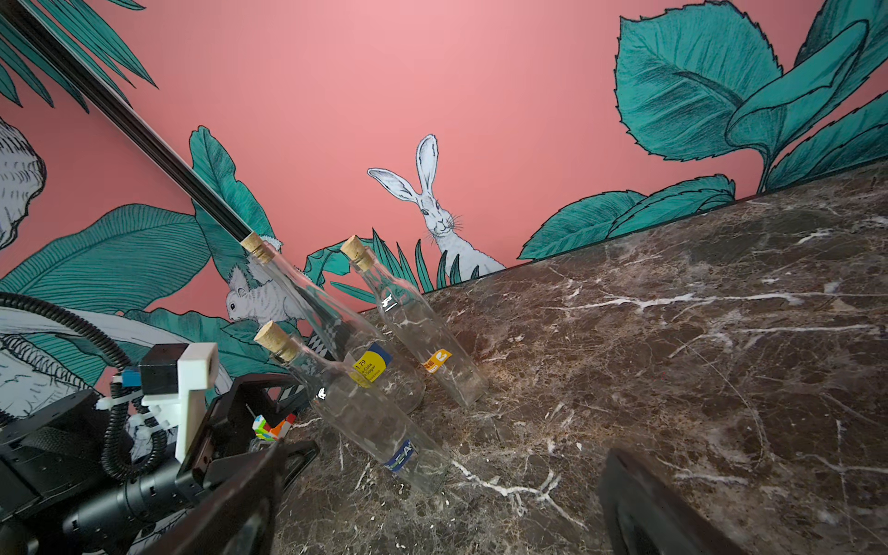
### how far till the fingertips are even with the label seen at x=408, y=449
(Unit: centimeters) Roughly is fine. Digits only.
17

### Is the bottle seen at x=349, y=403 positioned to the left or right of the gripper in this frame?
left

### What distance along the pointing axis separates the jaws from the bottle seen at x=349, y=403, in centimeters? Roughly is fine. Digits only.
17

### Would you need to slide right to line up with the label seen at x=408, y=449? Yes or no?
No

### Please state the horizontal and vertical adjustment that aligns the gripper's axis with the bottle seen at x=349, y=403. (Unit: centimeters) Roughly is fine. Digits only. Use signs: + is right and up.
[-9, -15]

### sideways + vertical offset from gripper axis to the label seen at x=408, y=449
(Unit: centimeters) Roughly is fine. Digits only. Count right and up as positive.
[-4, -22]

